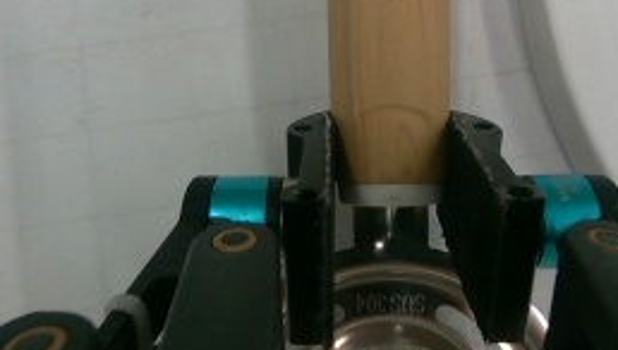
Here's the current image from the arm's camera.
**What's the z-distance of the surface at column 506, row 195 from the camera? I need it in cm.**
Around 7.0 cm

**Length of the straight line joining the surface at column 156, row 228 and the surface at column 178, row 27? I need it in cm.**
Around 4.6 cm

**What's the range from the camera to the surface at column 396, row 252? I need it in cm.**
Around 8.9 cm

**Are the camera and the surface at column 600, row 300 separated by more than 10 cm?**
No

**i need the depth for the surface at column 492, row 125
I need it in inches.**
Around 3.5 in

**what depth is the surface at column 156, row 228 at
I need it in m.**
Around 0.119 m

